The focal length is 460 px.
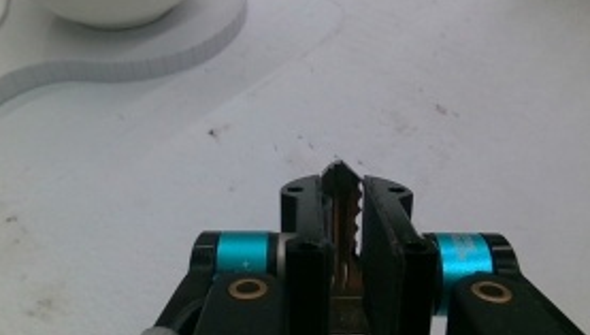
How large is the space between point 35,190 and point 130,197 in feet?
0.17

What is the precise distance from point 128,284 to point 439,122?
0.20m

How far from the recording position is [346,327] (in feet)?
0.33

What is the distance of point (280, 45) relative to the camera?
1.095 feet

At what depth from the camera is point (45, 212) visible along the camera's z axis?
236mm

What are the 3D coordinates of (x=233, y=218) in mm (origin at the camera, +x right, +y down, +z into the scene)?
(-32, 27, 239)

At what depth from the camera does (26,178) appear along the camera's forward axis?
0.25 meters

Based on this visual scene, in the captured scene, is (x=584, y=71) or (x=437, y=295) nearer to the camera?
(x=437, y=295)

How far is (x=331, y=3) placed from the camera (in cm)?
37.1

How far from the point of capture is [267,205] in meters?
0.24

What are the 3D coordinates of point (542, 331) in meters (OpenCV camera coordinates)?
(0.033, 0.022, 0.060)

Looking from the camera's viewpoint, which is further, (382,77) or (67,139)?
(382,77)

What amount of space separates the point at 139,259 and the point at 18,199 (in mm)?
77

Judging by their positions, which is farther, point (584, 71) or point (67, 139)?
point (584, 71)

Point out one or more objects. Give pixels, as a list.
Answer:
- key [341,218]

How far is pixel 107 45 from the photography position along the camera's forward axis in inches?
11.90

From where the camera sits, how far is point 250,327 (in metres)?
0.06
